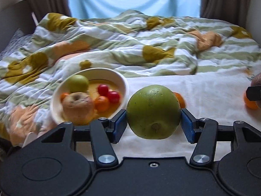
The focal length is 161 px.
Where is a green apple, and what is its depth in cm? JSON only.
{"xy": [153, 112], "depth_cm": 12.5}
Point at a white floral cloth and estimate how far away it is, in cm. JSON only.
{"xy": [208, 94], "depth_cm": 37.4}
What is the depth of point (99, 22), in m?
1.25
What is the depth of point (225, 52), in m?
0.85
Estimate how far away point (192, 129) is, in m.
0.11
